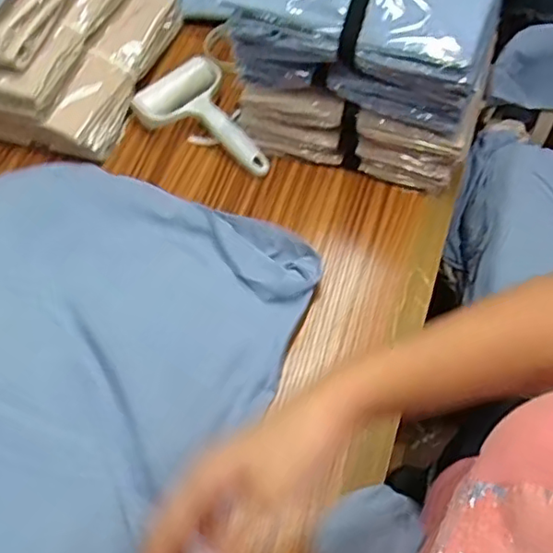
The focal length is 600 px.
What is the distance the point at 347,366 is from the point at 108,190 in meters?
0.446

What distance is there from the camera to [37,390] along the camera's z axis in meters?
0.541

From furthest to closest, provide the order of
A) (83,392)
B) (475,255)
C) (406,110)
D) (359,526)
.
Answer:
(475,255), (406,110), (83,392), (359,526)

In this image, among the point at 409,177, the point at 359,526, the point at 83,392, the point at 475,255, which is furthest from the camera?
the point at 475,255

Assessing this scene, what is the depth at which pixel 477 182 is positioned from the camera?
94.7 centimetres

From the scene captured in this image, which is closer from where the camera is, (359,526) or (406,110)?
(359,526)

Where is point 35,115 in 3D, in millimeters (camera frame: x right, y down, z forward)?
(-271, -182, 696)

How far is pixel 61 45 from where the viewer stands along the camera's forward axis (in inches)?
29.21

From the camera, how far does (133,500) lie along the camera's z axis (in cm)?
51.9

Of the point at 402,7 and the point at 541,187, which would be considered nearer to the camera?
the point at 402,7

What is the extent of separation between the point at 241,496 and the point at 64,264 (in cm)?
38.4

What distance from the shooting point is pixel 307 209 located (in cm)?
72.7

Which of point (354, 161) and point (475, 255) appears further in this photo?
point (475, 255)

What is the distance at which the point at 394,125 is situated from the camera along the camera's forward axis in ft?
2.113

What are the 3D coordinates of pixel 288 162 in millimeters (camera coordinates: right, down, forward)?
(15, -141, 743)

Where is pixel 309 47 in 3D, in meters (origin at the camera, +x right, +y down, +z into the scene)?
(0.033, -0.227, 0.591)

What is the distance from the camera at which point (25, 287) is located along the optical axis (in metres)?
0.600

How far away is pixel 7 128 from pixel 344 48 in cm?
43.6

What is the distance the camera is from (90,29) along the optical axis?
74.4 cm

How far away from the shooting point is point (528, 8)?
1.239 m

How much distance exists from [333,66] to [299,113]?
83mm

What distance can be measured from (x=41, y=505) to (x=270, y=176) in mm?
424

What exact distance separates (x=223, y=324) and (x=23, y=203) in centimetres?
24.2
